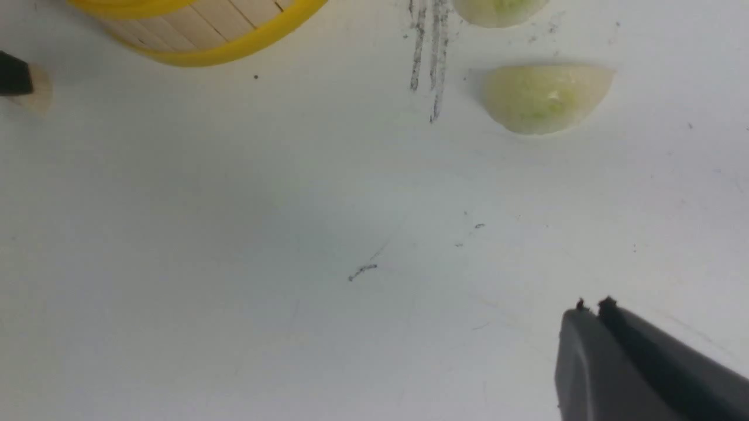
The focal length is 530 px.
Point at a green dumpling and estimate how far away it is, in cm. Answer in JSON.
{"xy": [547, 96], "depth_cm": 22.9}
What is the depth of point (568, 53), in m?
0.243
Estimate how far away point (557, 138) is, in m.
0.238
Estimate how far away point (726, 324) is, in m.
0.204
